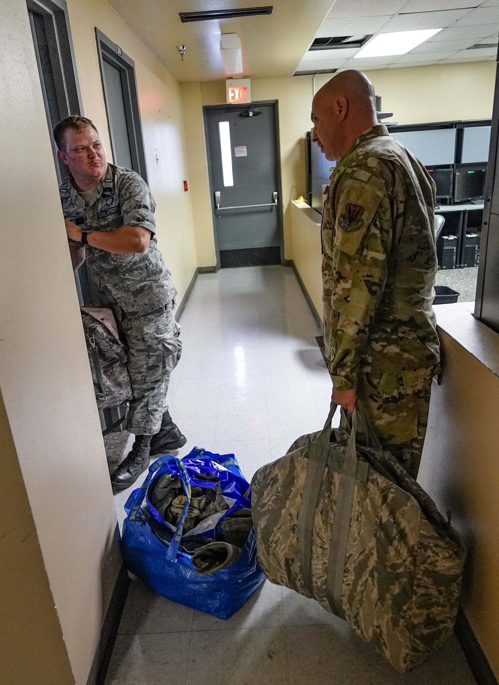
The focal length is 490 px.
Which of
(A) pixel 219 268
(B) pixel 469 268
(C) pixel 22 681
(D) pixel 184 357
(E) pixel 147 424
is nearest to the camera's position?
(C) pixel 22 681

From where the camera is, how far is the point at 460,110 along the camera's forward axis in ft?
20.1

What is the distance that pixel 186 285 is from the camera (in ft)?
17.6

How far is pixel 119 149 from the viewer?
10.5 ft

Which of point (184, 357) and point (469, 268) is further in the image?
point (469, 268)

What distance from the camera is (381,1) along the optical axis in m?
3.30

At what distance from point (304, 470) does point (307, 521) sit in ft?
0.42

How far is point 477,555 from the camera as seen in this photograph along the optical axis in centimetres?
124

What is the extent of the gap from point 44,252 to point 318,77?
579 centimetres

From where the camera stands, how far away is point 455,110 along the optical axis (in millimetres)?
6129

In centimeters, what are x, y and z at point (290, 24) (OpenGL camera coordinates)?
(31, 244, -373)

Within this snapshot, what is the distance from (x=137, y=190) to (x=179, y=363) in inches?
67.9

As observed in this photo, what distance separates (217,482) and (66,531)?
64 cm

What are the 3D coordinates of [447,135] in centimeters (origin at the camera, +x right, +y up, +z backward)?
(228, 238, -560)

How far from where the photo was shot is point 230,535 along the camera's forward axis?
1.52 meters

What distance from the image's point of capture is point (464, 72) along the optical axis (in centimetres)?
597

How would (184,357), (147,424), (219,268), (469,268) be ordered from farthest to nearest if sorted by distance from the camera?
(219,268)
(469,268)
(184,357)
(147,424)

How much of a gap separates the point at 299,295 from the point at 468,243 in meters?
2.25

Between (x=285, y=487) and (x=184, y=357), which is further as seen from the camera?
(x=184, y=357)

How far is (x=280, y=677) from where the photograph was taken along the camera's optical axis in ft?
4.25

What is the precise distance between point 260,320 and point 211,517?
2931 millimetres

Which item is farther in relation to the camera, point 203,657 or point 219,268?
point 219,268

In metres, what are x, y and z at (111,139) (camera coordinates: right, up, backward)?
(-0.79, 1.16, -2.78)
